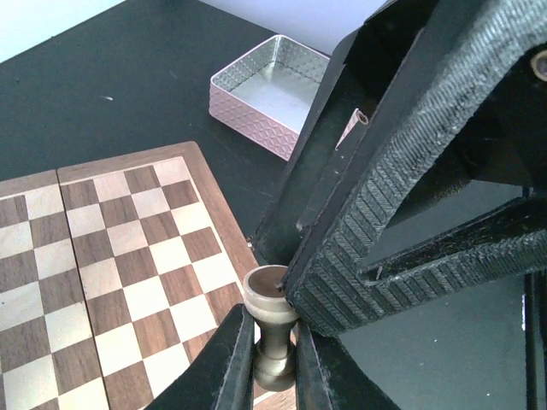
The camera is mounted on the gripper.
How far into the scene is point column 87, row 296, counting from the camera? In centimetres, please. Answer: 26.7 centimetres.
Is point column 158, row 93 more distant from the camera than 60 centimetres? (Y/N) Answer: N
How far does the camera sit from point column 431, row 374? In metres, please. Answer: About 0.305 metres.
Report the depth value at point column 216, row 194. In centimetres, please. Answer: Estimated at 34.8 centimetres.
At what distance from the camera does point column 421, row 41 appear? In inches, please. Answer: Point column 421, row 41 sits about 2.4 inches away.
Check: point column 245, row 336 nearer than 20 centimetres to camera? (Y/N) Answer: Y
